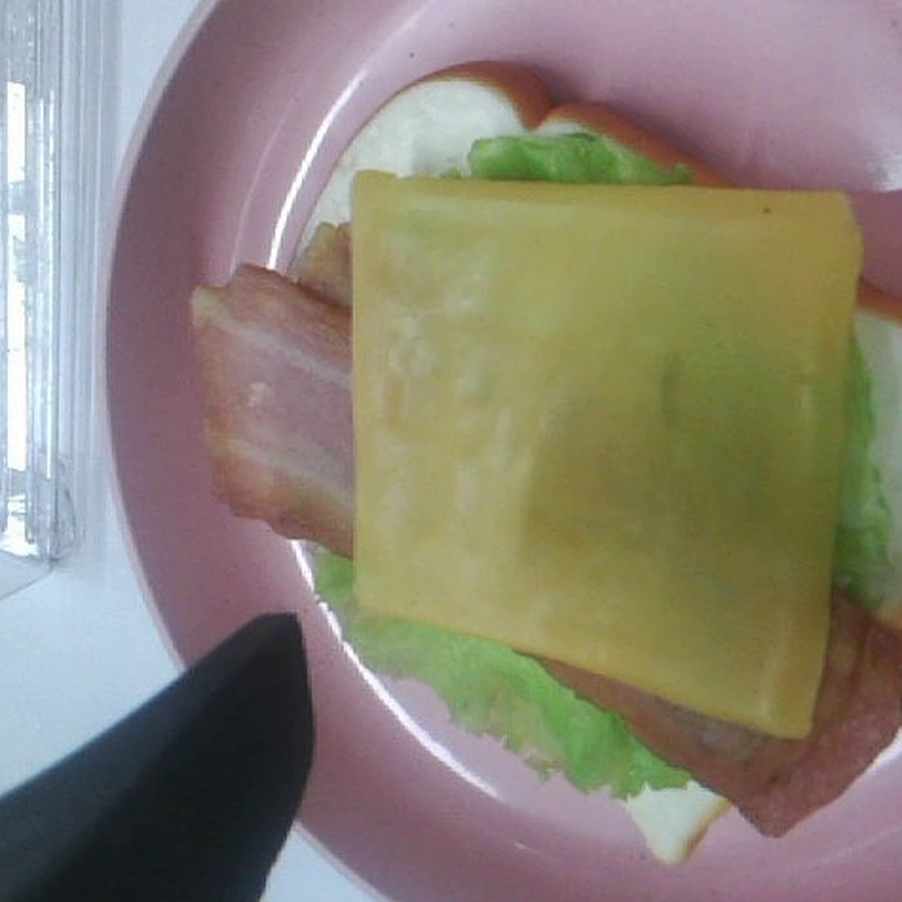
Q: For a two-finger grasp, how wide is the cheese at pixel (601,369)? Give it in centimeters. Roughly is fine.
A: 8
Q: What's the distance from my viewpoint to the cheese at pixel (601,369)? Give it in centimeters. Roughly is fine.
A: 14
